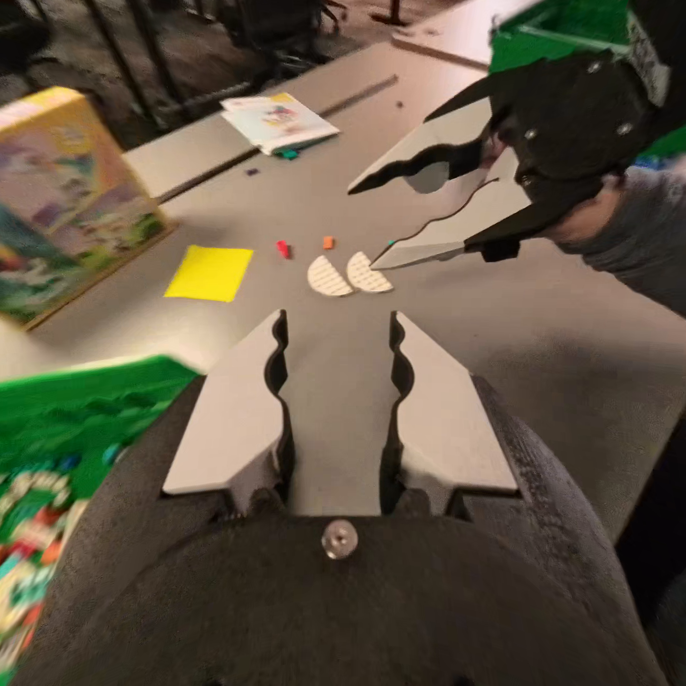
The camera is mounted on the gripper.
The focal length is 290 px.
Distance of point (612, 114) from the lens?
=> 5.9 in.
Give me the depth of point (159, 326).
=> 11.8 in.
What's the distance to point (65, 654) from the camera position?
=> 1.6 in.
